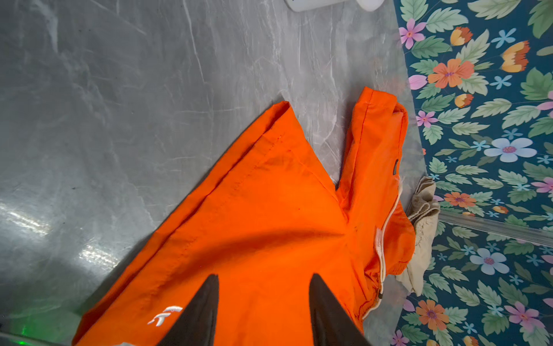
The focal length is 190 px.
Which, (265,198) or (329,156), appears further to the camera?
(329,156)

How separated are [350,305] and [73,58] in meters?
0.53

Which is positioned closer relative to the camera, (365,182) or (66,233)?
(66,233)

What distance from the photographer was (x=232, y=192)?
22.8 cm

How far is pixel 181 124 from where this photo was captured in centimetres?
19.2

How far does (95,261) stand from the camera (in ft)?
0.53

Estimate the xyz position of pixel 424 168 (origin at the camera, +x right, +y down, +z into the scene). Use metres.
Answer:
(0.542, -0.021, 0.657)

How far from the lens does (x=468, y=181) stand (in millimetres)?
661

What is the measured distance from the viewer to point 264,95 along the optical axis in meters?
0.25

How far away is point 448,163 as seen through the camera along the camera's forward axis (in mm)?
657

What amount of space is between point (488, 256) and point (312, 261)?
82.5cm

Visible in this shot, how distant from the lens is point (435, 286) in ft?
2.37

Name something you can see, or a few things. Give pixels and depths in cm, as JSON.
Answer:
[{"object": "orange shorts", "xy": [269, 224], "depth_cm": 26.7}]

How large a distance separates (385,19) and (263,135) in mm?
395

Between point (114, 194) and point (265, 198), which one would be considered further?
point (265, 198)

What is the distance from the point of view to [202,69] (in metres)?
0.20

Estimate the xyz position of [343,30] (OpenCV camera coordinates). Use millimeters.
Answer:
(131, -228, 324)

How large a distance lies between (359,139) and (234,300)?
0.29 m
